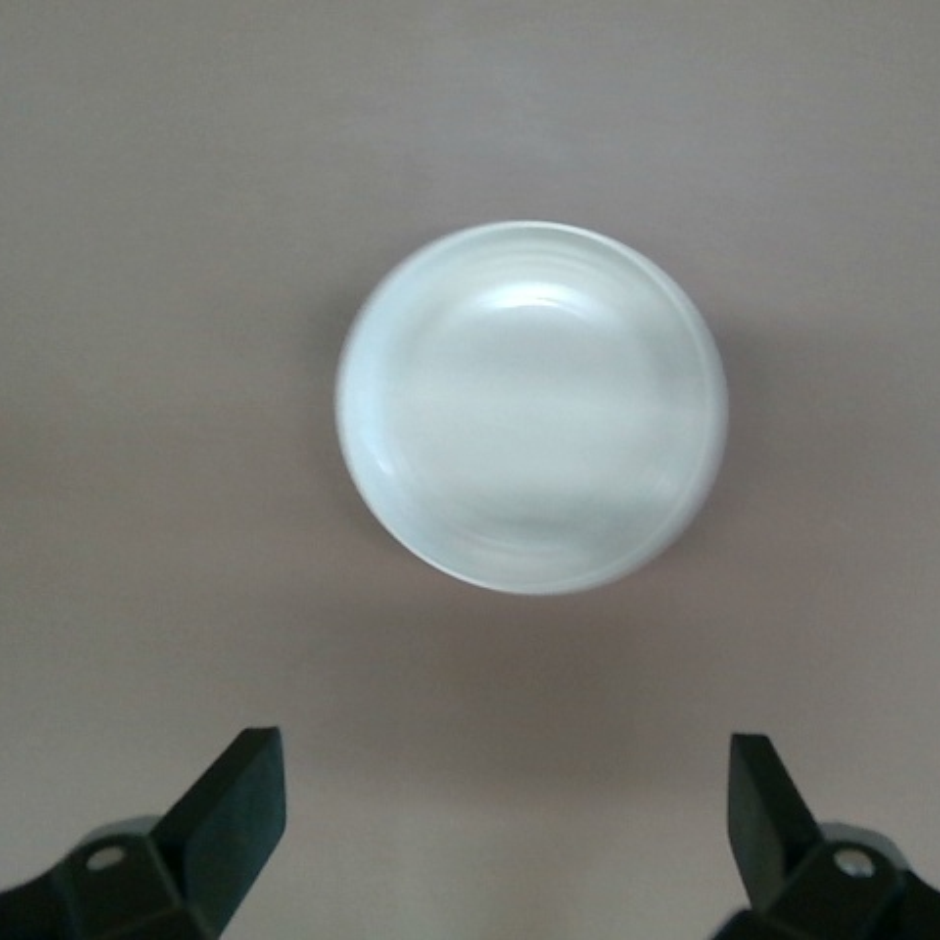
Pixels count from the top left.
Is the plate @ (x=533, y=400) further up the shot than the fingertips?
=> Yes.
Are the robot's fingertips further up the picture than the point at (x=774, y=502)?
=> No.
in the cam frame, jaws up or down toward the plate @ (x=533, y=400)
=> The gripper should go up.
